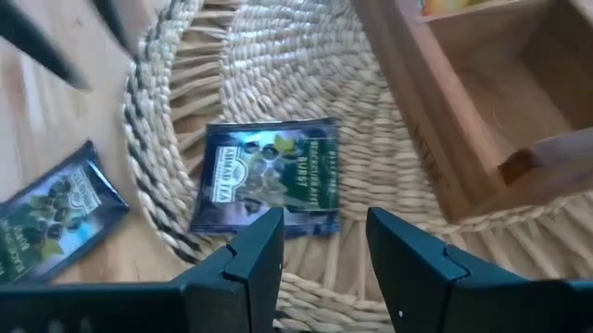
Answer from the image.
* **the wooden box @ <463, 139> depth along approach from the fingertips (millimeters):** 14
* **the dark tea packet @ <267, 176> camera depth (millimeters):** 158
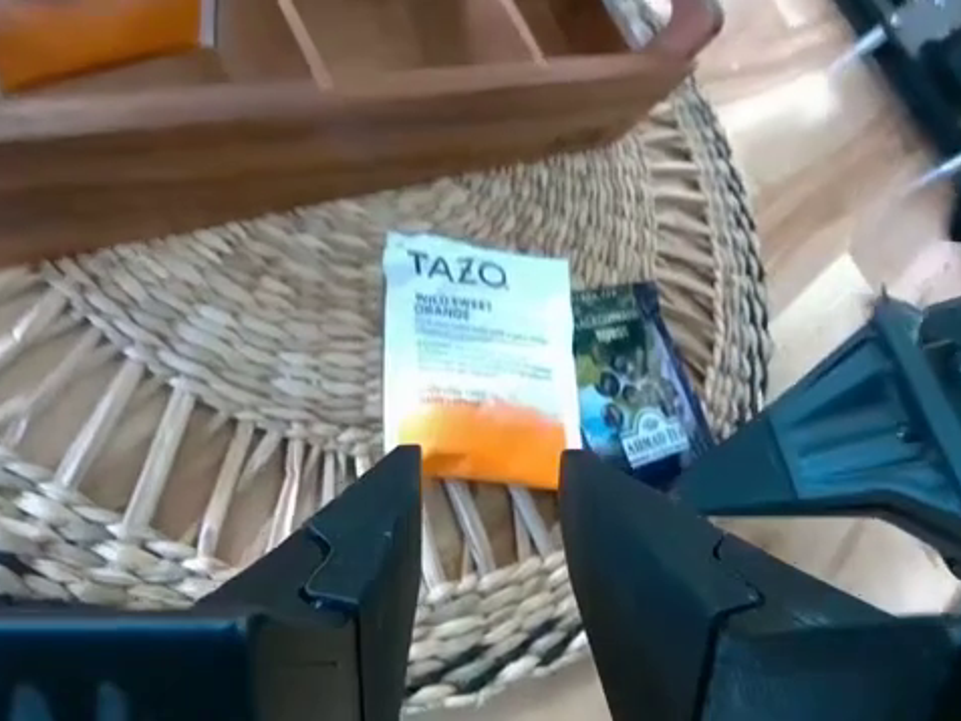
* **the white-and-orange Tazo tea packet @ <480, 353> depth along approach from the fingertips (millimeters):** 97
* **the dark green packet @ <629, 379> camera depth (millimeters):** 231
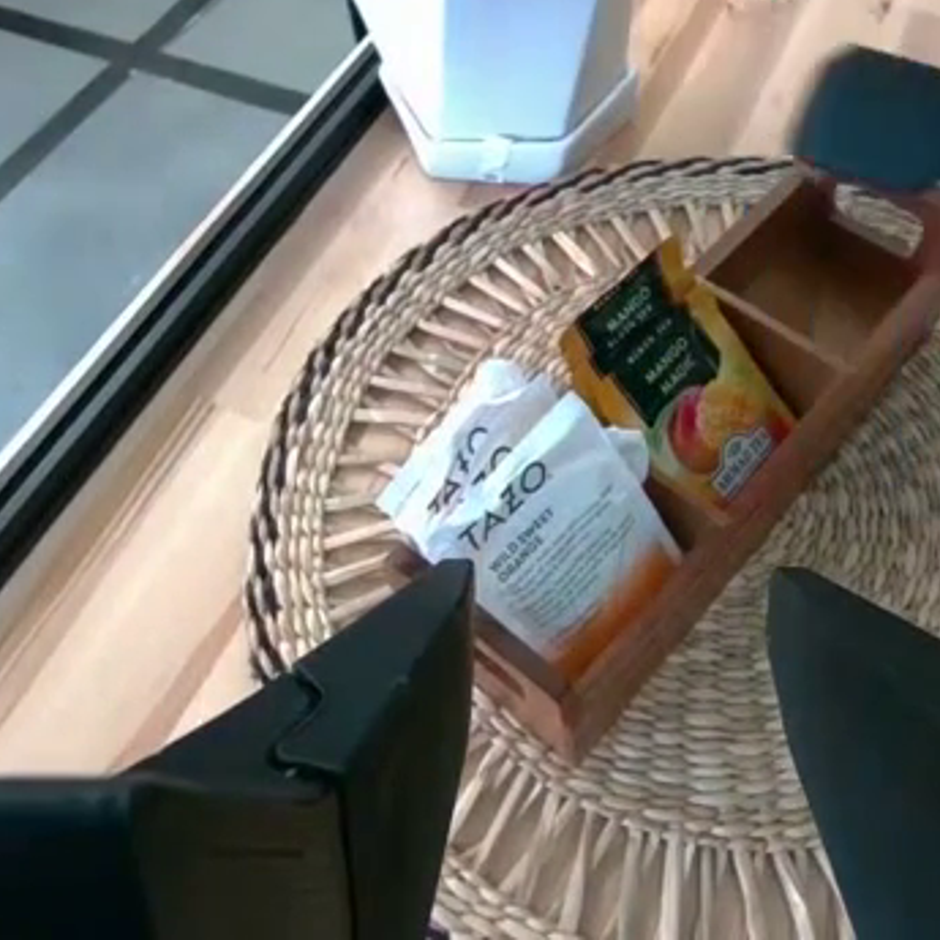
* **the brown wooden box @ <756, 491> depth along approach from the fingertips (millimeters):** 177
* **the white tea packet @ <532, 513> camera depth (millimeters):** 257
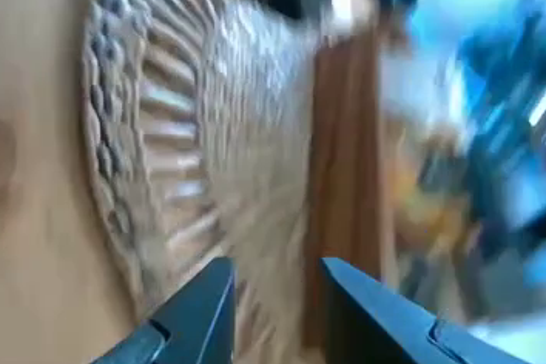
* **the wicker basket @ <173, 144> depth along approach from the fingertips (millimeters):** 128
